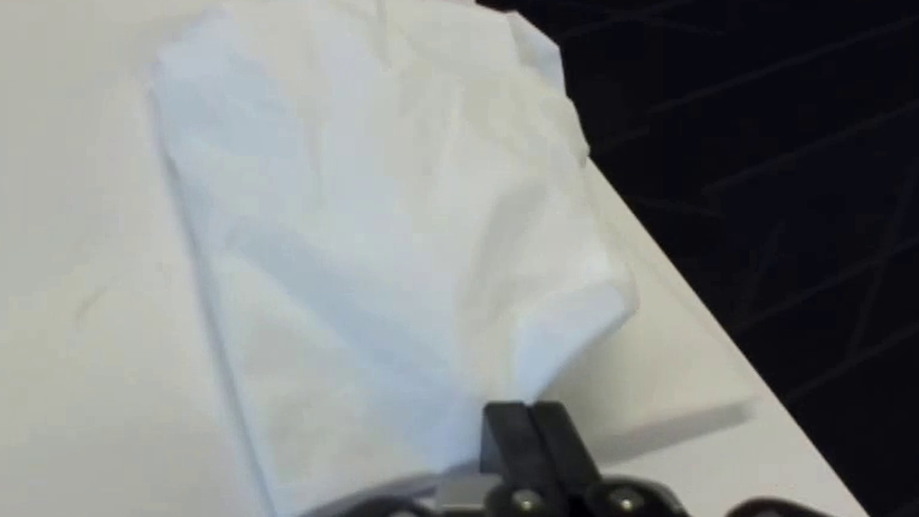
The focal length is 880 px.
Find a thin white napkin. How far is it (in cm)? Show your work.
Location: (355, 214)
Edges: (198, 282), (589, 161)
Apparent span = √((589 - 198)² + (282 - 161)²) = 409 px
Actual span ≈ 8.8 cm
Depth = focal length × actual span / apparent span = 880 × 8.8 / 409 = 18.9 cm
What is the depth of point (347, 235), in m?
0.18
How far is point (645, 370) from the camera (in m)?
0.20
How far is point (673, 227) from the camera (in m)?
1.33
